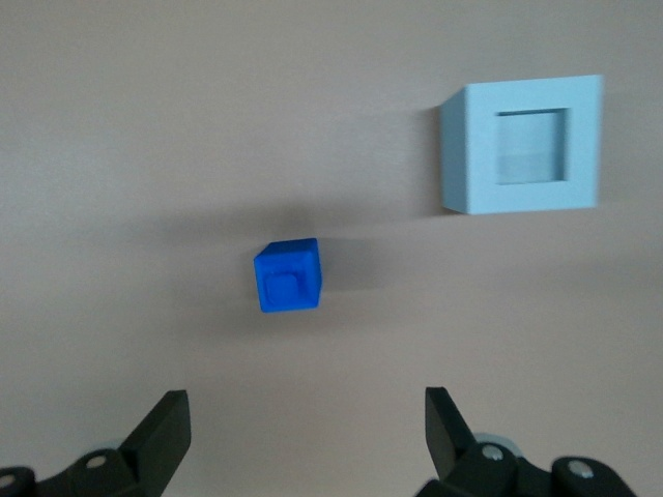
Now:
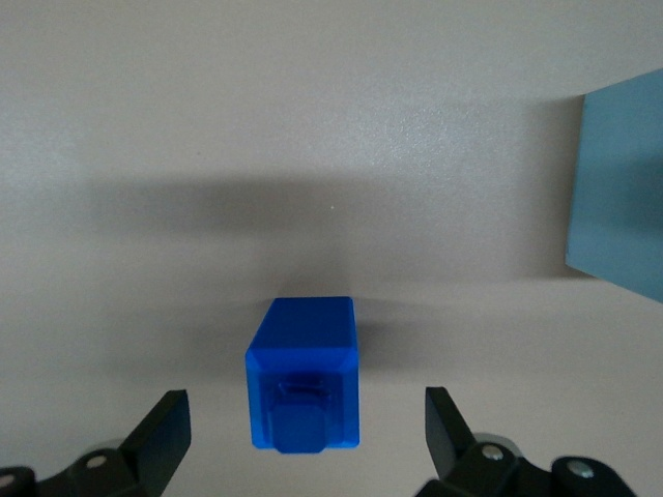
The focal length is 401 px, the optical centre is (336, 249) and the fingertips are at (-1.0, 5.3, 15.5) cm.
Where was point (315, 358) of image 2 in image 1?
[291, 258]
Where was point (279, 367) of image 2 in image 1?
[272, 266]
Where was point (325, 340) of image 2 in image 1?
[297, 251]
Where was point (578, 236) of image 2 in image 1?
[444, 187]
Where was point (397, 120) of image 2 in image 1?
[331, 130]
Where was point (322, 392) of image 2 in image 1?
[296, 275]
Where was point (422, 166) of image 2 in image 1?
[349, 155]
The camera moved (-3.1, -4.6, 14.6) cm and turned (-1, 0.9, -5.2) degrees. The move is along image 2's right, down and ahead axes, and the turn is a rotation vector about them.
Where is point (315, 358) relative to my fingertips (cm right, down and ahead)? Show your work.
In image 1: (291, 258)
Lens distortion: small
Without the rotation = (291, 258) rotated by (1, -0.9, 5.2) degrees = (284, 247)
Disparity in y = 247 − 358 = -111 px
Pixels from centre = 247 − 249 = -2 px
Depth = (focal length × move down − pixels from centre × move ahead) / disparity = (401 × (-4.6) − (-2) × 14.6) / (-111) = (-1844.6 − (-29.2)) / (-111) = -1815.4 / (-111) = 16.4 cm
Right of the camera = (x − centre x) × depth / focal length = (315 − 336) × 16.4 / 401 = -0.9 cm
Down from the camera = (y − centre y) × depth / focal length = (358 − 249) × 16.4 / 401 = 4.5 cm
Offset = (right, down, depth) − fingertips = (-0.9, 4.5, 16.4) − (-1.0, 5.3, 15.5) = (0.1, -0.8, 0.9) cm
Is that point where the fingertips would close? maybe
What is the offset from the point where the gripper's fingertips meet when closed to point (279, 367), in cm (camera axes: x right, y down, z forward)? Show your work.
In image 1: (272, 266)
Lens distortion: small
Without the rotation = (272, 266) rotated by (1, -0.9, 5.2) degrees = (265, 253)
Disparity in y = 253 − 367 = -114 px
Pixels from centre = 253 − 249 = 4 px
Depth = (focal length × move down − pixels from centre × move ahead) / disparity = (401 × (-4.6) − 4 × 14.6) / (-114) = (-1844.6 − 58.4) / (-114) = -1903 / (-114) = 16.7 cm
Right of the camera = (x − centre x) × depth / focal length = (279 − 336) × 16.7 / 401 = -2.4 cm
Down from the camera = (y − centre y) × depth / focal length = (367 − 249) × 16.7 / 401 = 4.9 cm
Offset = (right, down, depth) − fingertips = (-2.4, 4.9, 16.7) − (-1.0, 5.3, 15.5) = (-1.4, -0.4, 1.2) cm
Is that point where the fingertips would close? maybe
